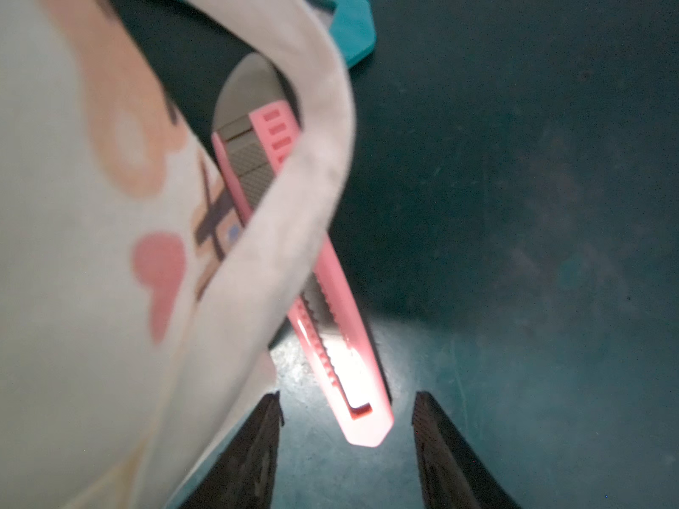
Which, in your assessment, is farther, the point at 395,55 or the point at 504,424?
the point at 504,424

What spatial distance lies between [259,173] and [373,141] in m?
0.050

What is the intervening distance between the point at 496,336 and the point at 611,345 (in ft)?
0.163

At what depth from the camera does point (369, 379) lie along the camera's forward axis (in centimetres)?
12.5

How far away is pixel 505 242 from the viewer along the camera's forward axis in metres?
0.124

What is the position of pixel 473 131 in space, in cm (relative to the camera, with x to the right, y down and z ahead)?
(5.5, -4.7, 11.8)

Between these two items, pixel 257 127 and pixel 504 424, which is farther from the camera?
pixel 504 424

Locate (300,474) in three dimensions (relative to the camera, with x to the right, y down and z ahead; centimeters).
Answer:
(-2.0, 10.6, 14.9)

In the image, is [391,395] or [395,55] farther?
[391,395]

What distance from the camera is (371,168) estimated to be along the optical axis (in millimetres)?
123

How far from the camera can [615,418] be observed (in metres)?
0.133

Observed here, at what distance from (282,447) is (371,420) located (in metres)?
0.053

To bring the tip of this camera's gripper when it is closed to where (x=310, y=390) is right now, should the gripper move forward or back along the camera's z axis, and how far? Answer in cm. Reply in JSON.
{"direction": "forward", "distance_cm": 4.5}

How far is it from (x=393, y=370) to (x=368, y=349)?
2.2 centimetres

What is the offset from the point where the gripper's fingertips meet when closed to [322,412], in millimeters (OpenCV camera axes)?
(-8, 24, 47)

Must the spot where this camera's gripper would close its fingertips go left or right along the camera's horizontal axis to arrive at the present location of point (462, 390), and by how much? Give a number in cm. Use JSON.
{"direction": "right", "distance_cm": 5.8}

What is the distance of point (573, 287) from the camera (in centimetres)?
12.5

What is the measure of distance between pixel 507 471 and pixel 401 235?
4.74 inches

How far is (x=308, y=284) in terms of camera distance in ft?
0.398

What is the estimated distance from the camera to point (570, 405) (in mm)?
133

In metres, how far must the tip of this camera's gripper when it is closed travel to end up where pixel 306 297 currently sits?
0.044

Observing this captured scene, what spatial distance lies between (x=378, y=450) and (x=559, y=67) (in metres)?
0.176

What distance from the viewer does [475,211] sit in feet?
0.403

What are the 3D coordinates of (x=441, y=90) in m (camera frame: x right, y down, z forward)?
(0.042, -0.063, 0.116)

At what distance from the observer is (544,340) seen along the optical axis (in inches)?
5.10
